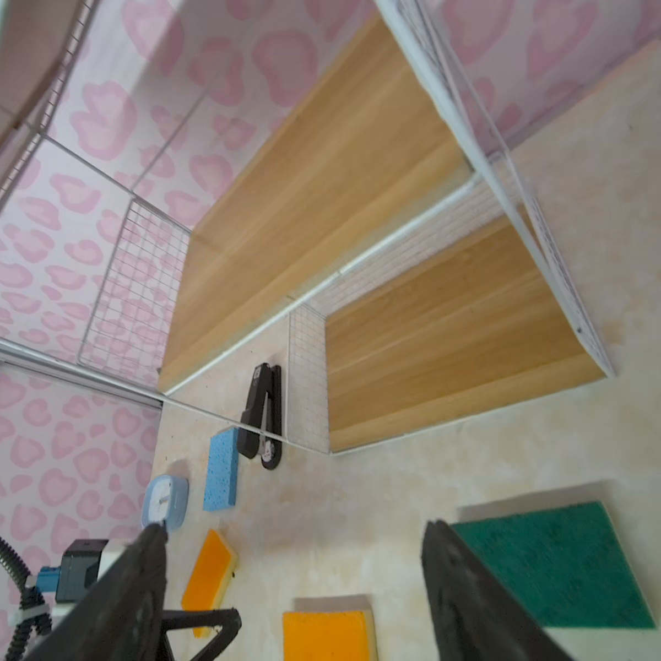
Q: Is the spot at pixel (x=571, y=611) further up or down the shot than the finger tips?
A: The spot at pixel (x=571, y=611) is further down in the shot.
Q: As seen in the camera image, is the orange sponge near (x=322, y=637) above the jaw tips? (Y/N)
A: N.
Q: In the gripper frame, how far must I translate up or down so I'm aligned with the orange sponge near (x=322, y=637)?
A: It's 34.4 centimetres down.
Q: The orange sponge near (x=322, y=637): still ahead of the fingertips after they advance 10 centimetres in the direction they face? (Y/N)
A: Y
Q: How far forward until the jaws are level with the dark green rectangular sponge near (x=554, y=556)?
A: That'd be 10.8 centimetres.
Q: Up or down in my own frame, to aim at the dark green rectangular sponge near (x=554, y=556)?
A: Camera frame says down.
